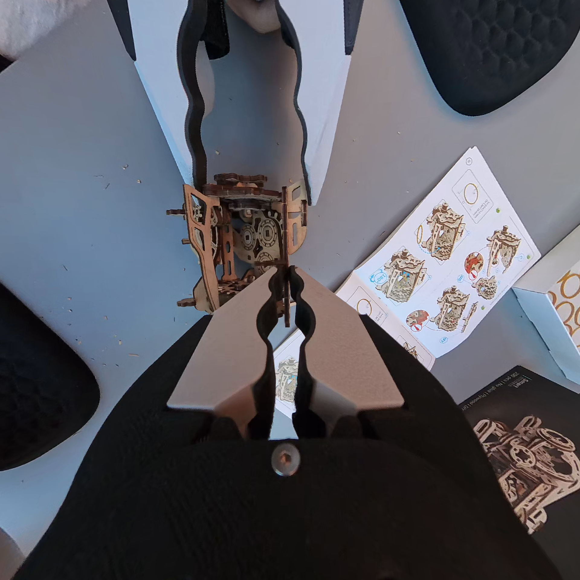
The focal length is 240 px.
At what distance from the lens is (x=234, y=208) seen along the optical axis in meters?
0.15

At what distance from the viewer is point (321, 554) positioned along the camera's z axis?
39mm

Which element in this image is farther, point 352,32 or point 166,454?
point 352,32

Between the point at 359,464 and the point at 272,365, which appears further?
the point at 272,365

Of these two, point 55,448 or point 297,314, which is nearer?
point 297,314

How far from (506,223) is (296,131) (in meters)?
0.22

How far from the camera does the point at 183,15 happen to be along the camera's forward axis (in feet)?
0.31

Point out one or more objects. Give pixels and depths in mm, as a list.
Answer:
- wooden model (241, 238): 173 mm
- grey desk (78, 131): 170 mm
- open instruction booklet (445, 260): 231 mm

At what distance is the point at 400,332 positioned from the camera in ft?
0.80

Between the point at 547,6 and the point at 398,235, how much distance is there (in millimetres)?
191

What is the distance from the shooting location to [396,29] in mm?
186

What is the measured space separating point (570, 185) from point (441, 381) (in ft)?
0.78

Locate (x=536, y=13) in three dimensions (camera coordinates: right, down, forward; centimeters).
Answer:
(18.3, -20.6, 18.1)

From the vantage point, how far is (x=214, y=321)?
0.09 m

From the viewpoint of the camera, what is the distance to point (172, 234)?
0.20 meters

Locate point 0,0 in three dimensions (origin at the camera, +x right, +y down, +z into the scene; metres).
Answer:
(-0.181, -0.182, 0.153)

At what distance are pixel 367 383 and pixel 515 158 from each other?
0.935 feet

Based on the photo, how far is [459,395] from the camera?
0.28 meters
